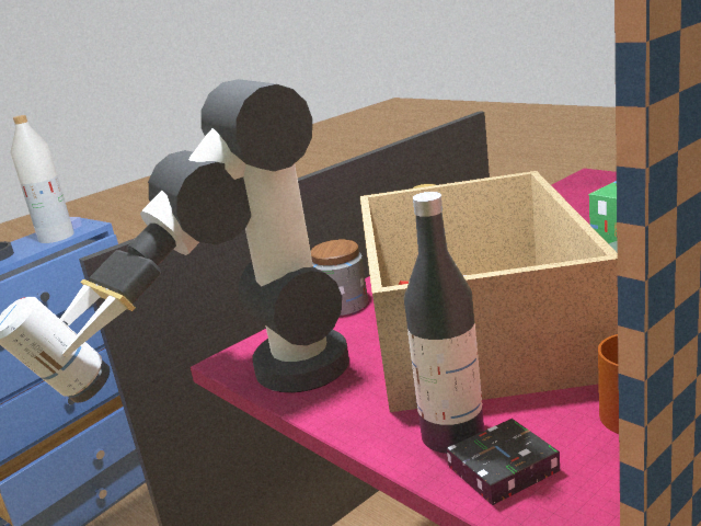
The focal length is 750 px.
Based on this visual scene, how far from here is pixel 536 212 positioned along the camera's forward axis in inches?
49.54

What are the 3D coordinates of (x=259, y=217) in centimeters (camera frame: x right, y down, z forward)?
(-11.9, -5.9, 97.8)

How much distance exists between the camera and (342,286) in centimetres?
121.9

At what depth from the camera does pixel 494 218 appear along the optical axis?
4.210 feet

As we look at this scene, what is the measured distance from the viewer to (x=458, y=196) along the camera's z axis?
126.7cm

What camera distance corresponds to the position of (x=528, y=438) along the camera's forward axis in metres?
0.833

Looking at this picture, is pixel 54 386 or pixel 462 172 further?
pixel 462 172

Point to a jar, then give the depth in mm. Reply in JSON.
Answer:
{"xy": [344, 272], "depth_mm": 1212}

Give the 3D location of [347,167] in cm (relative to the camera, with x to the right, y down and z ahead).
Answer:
(-0.6, -21.6, 169.9)

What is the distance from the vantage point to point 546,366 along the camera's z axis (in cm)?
94.8

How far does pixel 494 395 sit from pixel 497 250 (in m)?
0.399

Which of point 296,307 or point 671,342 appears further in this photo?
point 296,307

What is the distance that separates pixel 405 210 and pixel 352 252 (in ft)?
0.426

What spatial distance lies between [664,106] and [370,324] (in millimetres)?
774

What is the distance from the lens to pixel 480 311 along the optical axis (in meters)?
0.917

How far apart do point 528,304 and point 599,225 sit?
277mm

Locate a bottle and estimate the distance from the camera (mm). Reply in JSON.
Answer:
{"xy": [441, 335], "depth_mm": 814}

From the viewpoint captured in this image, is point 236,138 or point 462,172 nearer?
point 236,138

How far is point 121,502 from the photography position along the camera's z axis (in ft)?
6.887

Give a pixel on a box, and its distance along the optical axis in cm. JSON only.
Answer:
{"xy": [503, 460], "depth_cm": 80.4}
